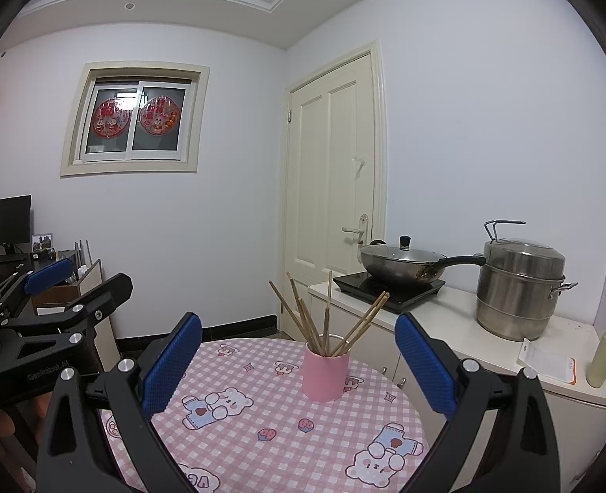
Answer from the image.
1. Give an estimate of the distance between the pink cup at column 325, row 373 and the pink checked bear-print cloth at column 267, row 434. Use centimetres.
14.4
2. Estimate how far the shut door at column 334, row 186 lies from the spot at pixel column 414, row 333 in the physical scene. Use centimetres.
138.8
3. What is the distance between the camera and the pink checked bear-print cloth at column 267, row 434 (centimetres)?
29.6
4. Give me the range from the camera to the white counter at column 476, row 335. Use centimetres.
47.1
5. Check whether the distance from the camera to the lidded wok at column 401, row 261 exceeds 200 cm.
nope
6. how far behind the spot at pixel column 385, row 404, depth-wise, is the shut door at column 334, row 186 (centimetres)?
105.4
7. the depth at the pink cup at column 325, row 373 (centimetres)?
37.1
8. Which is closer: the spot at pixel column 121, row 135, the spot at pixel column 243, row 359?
spot at pixel column 243, row 359
